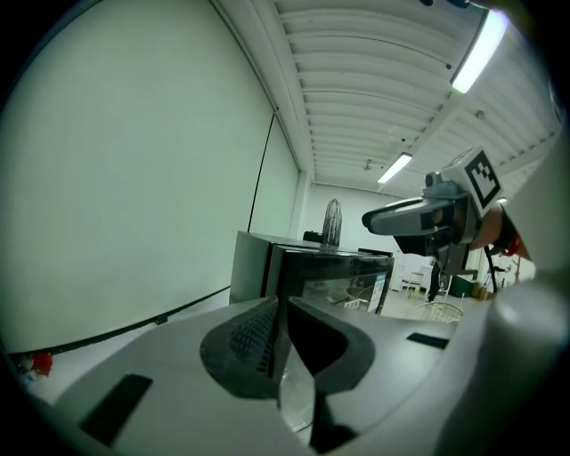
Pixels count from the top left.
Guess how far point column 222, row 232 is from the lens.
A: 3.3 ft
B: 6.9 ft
A
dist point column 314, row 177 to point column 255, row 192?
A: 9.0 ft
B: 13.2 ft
A
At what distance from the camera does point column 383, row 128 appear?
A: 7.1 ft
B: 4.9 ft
B
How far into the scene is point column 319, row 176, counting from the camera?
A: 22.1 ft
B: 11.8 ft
B
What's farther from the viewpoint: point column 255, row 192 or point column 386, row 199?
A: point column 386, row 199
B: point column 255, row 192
A
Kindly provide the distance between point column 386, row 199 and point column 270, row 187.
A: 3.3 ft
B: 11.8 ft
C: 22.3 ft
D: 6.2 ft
B
